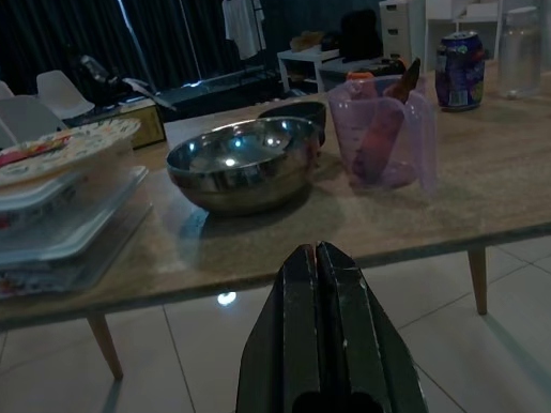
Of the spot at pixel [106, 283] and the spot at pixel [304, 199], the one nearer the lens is the spot at pixel [106, 283].
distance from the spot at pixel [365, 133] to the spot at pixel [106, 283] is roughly 27cm
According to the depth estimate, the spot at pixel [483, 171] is 42cm from the camera.
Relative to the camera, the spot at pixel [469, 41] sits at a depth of 55cm.
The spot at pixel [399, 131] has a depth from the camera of 37cm.
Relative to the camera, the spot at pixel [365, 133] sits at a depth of 40cm.
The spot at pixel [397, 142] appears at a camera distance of 38cm.
